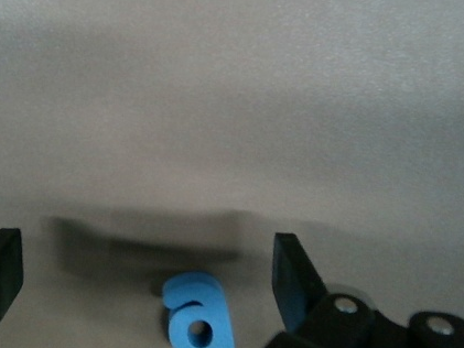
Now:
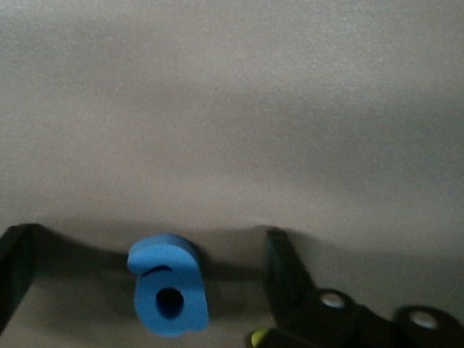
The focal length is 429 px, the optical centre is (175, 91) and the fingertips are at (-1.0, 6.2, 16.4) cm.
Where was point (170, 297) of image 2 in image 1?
[200, 330]
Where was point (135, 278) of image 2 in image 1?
[167, 310]
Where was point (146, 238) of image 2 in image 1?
[177, 274]
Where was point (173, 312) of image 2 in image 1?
[203, 342]
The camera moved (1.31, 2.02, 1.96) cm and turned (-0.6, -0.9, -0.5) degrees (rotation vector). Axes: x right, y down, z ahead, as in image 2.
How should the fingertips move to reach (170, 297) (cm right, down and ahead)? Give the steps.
In image 1: (200, 330)
Lens distortion: small
Corrected for the turn = (200, 330) rotated by (0.6, 0.9, 0.5) degrees = (205, 325)
Shift in x = 205 − 170 = 35 px
Pixels from centre = 205 − 175 = 30 px
Depth = (focal length × move right − pixels from centre × move ahead) / shift = (429 × 1.31 − 30 × 1.96) / 35 = (561.99 − 58.8) / 35 = 503.19 / 35 = 14.4 cm
Right of the camera = (x − centre x) × depth / focal length = (170 − 175) × 14.4 / 429 = -0.2 cm
Down from the camera = (y − centre y) × depth / focal length = (297 − 91) × 14.4 / 429 = 6.9 cm
Offset = (right, down, depth) − fingertips = (-0.2, 6.9, 14.4) − (-1.0, 6.2, 16.4) = (0.8, 0.7, -2.0) cm
Would the fingertips close on that exact spot? yes
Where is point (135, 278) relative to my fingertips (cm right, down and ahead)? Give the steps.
In image 1: (167, 310)
Lens distortion: small
Corrected for the turn = (167, 310) rotated by (0.6, 0.9, 0.5) degrees = (172, 304)
Shift in x = 172 − 135 = 37 px
Pixels from centre = 172 − 175 = -3 px
Depth = (focal length × move right − pixels from centre × move ahead) / shift = (429 × 1.31 − (-3) × 1.96) / 37 = (561.99 − (-5.88)) / 37 = 567.87 / 37 = 15.3 cm
Right of the camera = (x − centre x) × depth / focal length = (135 − 175) × 15.3 / 429 = -1.4 cm
Down from the camera = (y − centre y) × depth / focal length = (278 − 91) × 15.3 / 429 = 6.7 cm
Offset = (right, down, depth) − fingertips = (-1.4, 6.7, 15.3) − (-1.0, 6.2, 16.4) = (-0.4, 0.5, -1.1) cm
Would the fingertips close on that exact spot? yes
